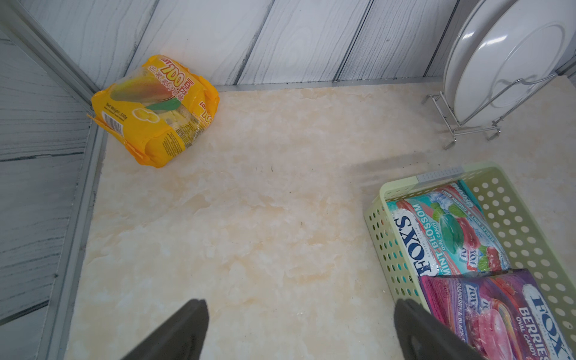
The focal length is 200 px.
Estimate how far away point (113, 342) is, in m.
0.254
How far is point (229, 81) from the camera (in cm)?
43.5
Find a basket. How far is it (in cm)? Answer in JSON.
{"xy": [514, 226], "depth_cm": 29.5}
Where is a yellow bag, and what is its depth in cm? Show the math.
Location: (157, 109)
Edges: (121, 142), (189, 70)
Size in pixels = √((189 - 121)² + (142 - 70)²) = 99 px
True size ≈ 15.4 cm
Depth = focal length · true size / size in pixels = 200 · 15.4 / 99 = 31.1 cm
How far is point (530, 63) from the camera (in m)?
0.314
